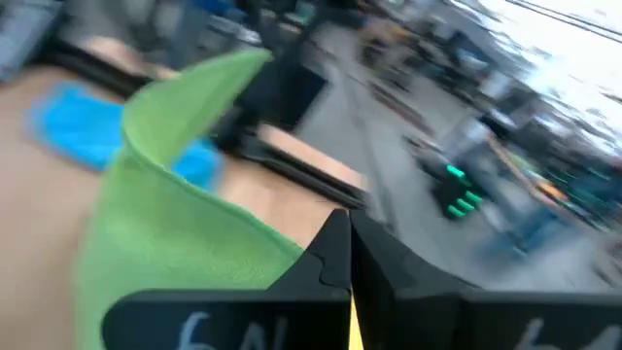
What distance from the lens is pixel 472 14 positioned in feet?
14.906

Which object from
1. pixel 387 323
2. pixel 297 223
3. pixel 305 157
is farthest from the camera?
pixel 305 157

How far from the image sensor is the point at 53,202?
394 mm

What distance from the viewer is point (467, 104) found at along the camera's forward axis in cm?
476.0

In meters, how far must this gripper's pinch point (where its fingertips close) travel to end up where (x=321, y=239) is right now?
0.030

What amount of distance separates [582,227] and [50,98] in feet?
11.915

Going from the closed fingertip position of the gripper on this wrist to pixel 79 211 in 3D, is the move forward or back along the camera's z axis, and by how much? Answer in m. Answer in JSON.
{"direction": "forward", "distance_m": 0.296}

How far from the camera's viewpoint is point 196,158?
54.2 centimetres

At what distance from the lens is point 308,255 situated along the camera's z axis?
0.237 feet

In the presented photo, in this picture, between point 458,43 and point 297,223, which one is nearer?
point 297,223

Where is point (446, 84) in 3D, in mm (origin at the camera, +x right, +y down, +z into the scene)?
(2075, -1409, 4886)

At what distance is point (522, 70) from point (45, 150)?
5.136 m

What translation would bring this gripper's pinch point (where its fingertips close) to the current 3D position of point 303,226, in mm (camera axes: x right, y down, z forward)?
(-29, 85, 530)

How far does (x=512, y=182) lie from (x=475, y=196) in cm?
48.5

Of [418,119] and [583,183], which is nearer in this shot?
[583,183]

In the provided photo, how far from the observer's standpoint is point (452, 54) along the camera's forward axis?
478.2 cm

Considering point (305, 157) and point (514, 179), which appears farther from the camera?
point (514, 179)

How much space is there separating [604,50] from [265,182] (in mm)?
4845

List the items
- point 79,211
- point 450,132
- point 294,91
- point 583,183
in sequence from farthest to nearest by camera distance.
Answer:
point 450,132, point 583,183, point 294,91, point 79,211

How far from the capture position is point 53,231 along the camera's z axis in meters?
0.372

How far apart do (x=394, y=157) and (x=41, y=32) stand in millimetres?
3346

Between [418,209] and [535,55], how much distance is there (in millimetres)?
2903

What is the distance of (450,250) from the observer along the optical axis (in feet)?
9.259

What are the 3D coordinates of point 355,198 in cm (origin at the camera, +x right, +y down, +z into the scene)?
(10.6, 6.0, 79.1)

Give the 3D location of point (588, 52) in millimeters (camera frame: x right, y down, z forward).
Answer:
(3312, -1475, 3760)

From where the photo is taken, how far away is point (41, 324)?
1.021ft

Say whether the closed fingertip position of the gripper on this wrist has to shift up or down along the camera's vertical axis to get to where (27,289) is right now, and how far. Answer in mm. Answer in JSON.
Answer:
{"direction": "down", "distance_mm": 100}
